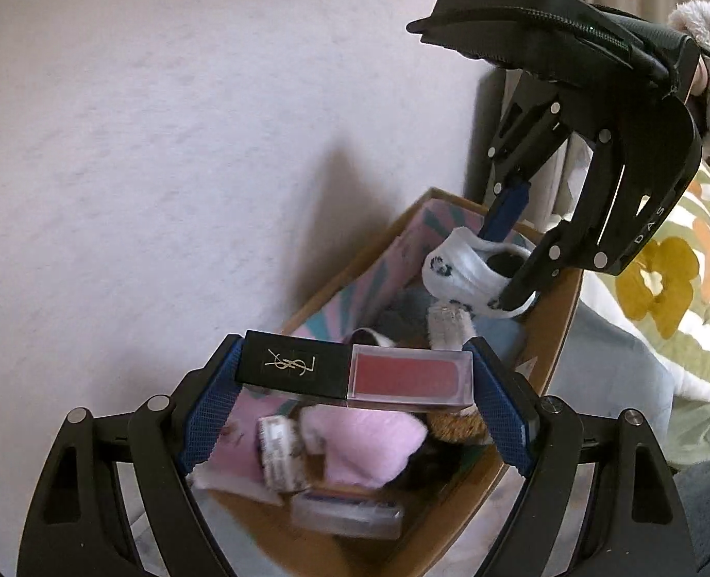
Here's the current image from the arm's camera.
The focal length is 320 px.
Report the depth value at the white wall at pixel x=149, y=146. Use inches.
That's 5.1 inches.
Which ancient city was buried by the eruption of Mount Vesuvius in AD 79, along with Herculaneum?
Pompeii
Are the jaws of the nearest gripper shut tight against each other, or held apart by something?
They are held apart by an item gripped between them.
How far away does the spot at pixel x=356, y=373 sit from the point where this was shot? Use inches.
The depth is 4.0 inches.
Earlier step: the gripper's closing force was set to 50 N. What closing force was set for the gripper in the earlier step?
The closing force was set to 50 N.
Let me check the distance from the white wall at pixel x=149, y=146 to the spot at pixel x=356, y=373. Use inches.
Just about 6.0 inches.
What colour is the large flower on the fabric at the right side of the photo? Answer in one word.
Yellow
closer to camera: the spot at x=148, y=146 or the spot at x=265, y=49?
The nearer one is the spot at x=148, y=146.
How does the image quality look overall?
Slightly soft and grainy
